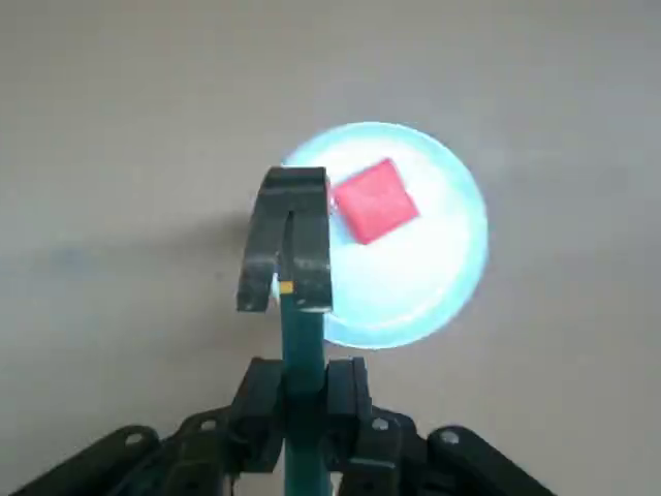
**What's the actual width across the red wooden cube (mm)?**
50 millimetres

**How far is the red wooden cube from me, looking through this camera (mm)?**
287 millimetres

